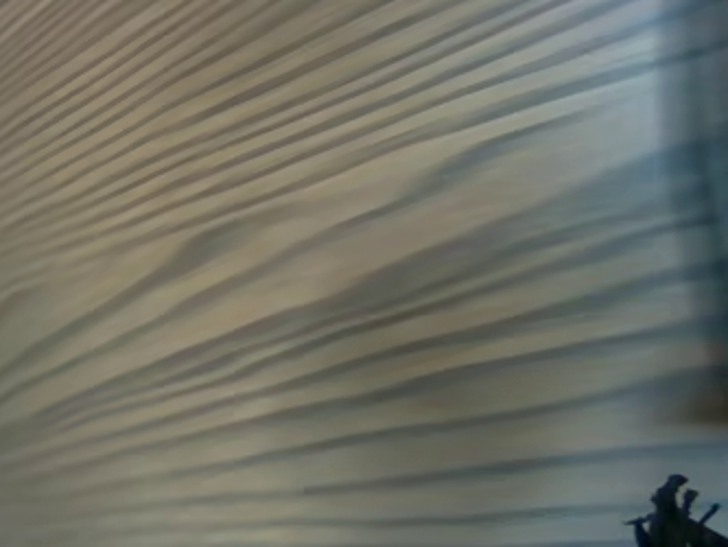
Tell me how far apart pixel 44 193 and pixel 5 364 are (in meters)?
0.073

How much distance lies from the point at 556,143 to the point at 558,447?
5.5 cm

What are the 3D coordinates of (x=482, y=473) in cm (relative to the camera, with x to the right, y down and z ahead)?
(2.3, 4.0, 14.3)

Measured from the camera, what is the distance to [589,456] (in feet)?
0.427

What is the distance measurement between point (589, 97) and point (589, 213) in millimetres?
19

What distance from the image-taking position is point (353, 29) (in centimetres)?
14.0

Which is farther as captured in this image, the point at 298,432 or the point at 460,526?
the point at 298,432

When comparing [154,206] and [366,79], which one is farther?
[154,206]

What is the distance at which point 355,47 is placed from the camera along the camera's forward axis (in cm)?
14.1

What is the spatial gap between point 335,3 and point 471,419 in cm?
8.6

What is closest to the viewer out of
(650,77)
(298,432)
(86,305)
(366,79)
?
(650,77)

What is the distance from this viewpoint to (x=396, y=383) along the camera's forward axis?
15.0 centimetres

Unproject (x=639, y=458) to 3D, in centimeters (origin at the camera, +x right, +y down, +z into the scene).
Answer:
(4.7, 3.2, 12.5)

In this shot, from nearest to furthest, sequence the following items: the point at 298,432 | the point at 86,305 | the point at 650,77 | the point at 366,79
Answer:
the point at 650,77 → the point at 366,79 → the point at 298,432 → the point at 86,305

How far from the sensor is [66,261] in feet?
0.688

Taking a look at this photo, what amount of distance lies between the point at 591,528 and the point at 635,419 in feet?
0.077

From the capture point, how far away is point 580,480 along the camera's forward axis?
0.132 m

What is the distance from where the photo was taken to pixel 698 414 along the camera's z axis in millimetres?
119

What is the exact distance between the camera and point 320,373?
16.1 cm

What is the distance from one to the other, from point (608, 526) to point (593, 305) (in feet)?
0.133

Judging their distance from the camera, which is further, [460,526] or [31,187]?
[31,187]

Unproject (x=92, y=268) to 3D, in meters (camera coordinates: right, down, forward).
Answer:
(-0.080, -0.002, 0.203)

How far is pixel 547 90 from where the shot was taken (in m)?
0.122
